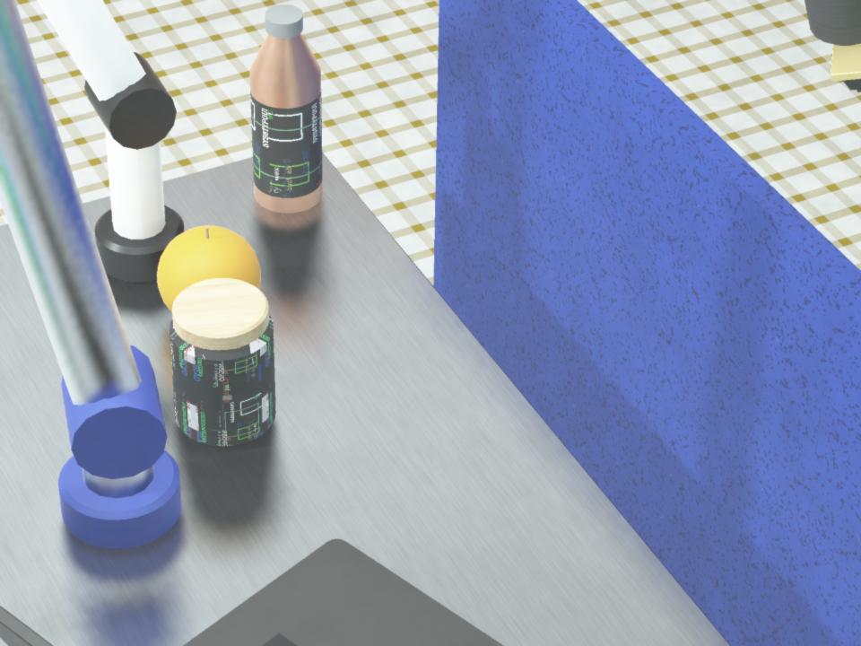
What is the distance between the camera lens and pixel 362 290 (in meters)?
1.99

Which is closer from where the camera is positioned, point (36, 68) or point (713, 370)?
point (36, 68)

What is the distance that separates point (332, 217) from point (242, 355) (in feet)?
1.00

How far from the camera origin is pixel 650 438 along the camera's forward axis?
2.00m

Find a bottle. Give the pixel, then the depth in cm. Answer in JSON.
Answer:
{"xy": [286, 116], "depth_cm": 200.4}

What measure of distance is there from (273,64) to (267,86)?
19 mm

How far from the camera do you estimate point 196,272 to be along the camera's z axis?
1897 millimetres

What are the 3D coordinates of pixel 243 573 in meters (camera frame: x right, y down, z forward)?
(-0.129, 0.173, 1.734)

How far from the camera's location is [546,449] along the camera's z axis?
183.9 centimetres

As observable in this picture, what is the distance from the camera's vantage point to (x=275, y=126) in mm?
2011

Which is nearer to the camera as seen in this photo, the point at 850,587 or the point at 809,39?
the point at 850,587

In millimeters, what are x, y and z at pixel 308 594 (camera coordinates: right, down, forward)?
(-83, 184, 1702)

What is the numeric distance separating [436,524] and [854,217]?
5.826 feet

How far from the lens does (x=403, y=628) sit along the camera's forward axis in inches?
66.08

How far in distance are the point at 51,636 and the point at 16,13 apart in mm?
434

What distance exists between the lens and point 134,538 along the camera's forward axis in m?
1.74

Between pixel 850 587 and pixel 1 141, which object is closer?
pixel 1 141

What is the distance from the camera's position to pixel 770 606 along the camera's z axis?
6.219ft
